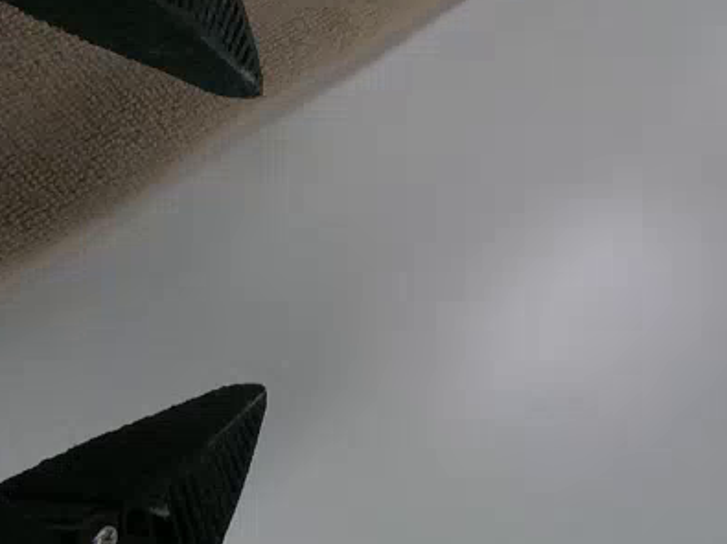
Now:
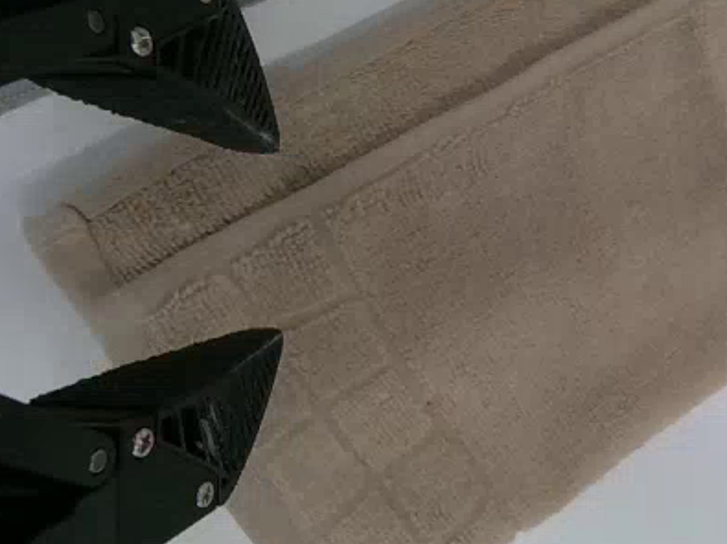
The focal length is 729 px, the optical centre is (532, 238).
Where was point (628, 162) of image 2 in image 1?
out of view
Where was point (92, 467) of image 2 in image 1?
on the gripper
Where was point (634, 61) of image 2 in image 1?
out of view
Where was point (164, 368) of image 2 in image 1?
on the gripper
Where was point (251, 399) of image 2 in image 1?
on the gripper
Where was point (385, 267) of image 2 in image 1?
out of view
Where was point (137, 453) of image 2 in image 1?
on the gripper
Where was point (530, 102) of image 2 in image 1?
out of view
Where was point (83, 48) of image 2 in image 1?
on the gripper
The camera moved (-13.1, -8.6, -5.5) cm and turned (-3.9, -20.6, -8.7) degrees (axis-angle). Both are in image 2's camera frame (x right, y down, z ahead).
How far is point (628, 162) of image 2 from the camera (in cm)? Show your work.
Match in image 1: out of view, so can't triangulate
Depth ≈ 25.5 cm
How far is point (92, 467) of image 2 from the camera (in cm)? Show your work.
Match in image 1: it moves with the camera, so can't triangulate
Depth ≈ 11.5 cm
